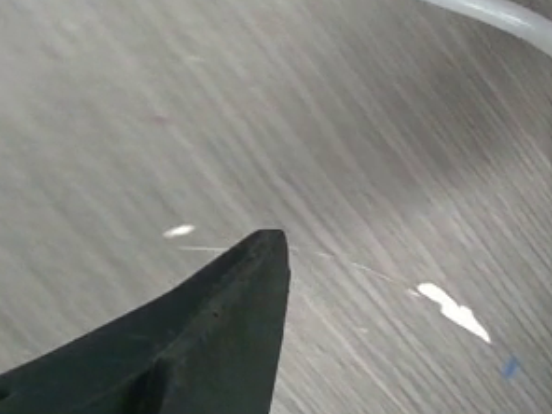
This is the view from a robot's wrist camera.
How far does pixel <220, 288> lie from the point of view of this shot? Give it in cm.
11.8 cm

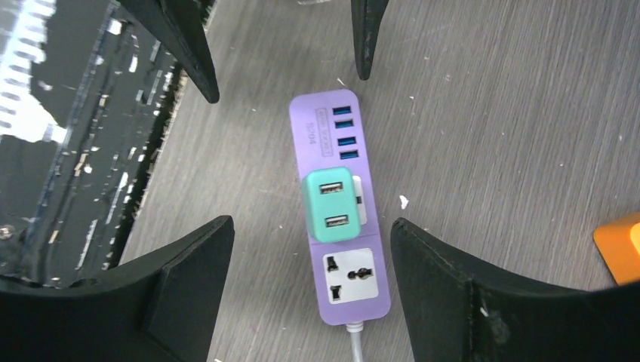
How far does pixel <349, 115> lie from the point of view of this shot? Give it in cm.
22.6 cm

